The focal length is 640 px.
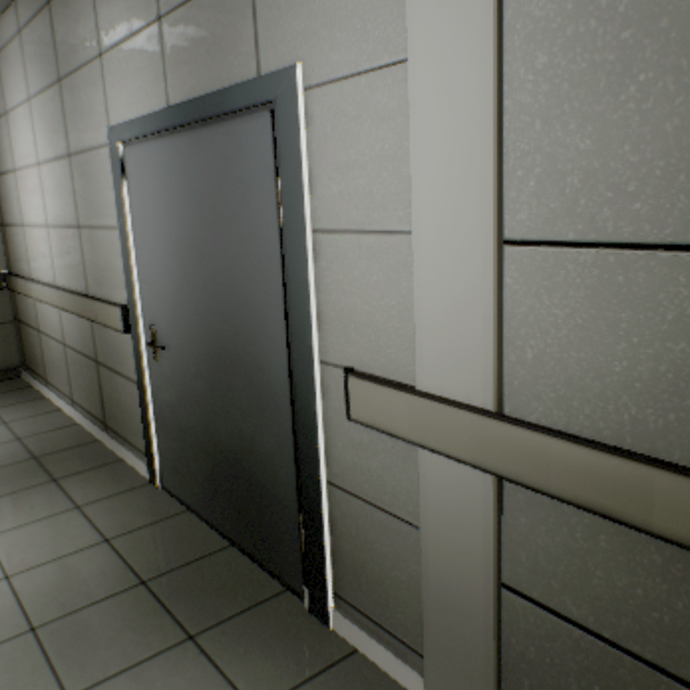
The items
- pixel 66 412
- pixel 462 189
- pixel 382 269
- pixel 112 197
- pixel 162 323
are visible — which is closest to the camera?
pixel 462 189

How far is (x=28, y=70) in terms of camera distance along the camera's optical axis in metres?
4.58

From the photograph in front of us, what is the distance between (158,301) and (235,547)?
1.37 meters

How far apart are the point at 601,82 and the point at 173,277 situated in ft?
7.65

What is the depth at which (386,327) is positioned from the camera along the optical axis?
2.08m

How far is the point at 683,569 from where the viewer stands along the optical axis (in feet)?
4.92

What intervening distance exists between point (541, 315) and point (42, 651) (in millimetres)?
2364

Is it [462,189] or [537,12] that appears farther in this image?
[462,189]

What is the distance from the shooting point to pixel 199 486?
11.4 feet

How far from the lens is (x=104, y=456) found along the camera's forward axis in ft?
14.7

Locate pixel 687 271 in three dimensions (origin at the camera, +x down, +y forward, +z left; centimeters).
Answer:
(-15, 136, -70)

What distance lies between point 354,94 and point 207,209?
3.51ft

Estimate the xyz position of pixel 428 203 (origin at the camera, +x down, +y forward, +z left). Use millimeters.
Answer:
(-404, 1815, -232)

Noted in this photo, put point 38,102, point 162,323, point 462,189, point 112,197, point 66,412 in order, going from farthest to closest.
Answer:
point 66,412
point 38,102
point 112,197
point 162,323
point 462,189

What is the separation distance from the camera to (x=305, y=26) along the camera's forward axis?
2106mm

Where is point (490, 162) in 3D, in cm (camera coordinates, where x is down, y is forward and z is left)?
(-47, 163, -36)

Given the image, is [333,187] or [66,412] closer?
[333,187]

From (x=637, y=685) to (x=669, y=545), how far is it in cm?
41

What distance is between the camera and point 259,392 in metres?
2.76

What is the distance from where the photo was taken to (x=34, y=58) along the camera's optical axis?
442 centimetres

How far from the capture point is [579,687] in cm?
179

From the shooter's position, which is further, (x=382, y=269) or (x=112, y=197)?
(x=112, y=197)

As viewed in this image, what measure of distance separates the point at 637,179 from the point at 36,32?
4429 mm
